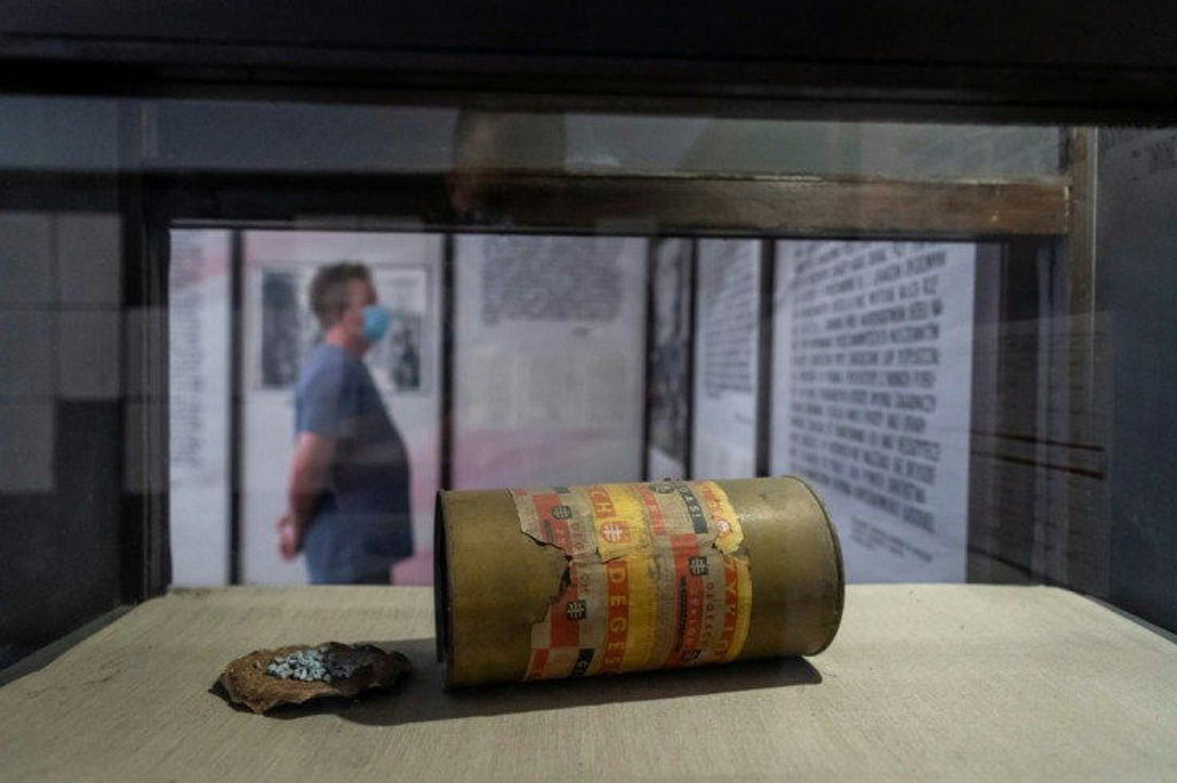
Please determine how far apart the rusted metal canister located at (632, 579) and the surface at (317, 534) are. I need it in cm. ~71.9 cm
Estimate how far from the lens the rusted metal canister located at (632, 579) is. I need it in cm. ~76.8 cm
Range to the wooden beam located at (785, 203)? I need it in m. ~1.027 m
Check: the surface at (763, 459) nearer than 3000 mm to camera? yep
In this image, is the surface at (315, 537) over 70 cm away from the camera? yep
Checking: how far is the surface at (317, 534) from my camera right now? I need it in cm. ~136.9 cm
